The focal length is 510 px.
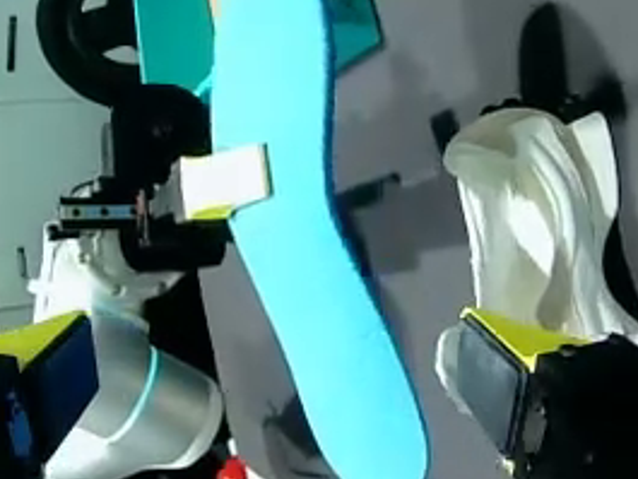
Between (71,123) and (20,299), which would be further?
(71,123)

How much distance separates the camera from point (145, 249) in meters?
0.267

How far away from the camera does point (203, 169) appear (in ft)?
0.668

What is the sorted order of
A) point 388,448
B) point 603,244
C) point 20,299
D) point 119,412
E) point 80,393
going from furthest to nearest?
point 20,299, point 119,412, point 603,244, point 388,448, point 80,393

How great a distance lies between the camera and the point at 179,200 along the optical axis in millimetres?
213

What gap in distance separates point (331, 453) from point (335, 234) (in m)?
0.101

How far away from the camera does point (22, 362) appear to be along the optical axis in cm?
8.2

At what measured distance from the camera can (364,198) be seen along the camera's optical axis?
554 millimetres

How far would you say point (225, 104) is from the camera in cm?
22.1

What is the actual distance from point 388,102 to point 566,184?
0.256 meters

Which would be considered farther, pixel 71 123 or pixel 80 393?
pixel 71 123

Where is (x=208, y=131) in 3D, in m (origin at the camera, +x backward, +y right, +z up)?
(-0.304, -0.068, 0.066)

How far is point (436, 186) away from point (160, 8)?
55.9cm

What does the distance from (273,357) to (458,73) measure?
53.8 cm

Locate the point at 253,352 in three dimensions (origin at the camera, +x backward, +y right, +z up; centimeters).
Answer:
(-85.1, -10.6, -19.4)

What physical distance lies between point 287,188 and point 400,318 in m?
0.376

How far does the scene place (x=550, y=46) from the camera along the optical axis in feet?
1.112

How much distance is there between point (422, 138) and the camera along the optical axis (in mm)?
468

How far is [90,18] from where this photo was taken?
253.4cm

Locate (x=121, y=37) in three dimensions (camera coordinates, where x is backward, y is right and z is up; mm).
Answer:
(-2636, -1148, 1148)

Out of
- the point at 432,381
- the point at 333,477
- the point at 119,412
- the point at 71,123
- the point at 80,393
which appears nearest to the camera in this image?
the point at 80,393

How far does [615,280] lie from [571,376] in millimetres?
306

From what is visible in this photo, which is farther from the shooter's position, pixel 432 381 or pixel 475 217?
pixel 432 381
